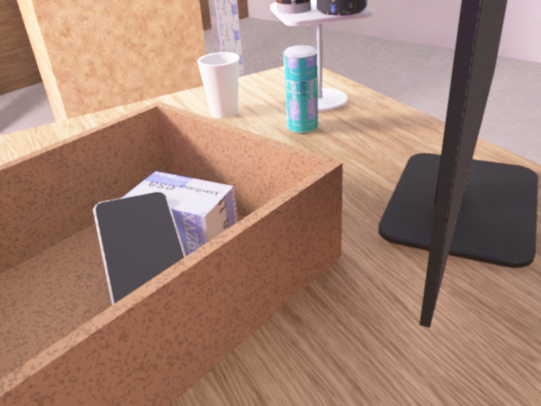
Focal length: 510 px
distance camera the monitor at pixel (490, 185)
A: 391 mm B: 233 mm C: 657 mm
C
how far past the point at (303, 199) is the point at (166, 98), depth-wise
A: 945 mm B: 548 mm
B
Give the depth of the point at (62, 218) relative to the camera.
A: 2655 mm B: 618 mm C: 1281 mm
B
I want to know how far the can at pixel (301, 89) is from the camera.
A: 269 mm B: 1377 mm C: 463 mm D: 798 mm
D
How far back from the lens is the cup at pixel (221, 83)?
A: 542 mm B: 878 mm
B
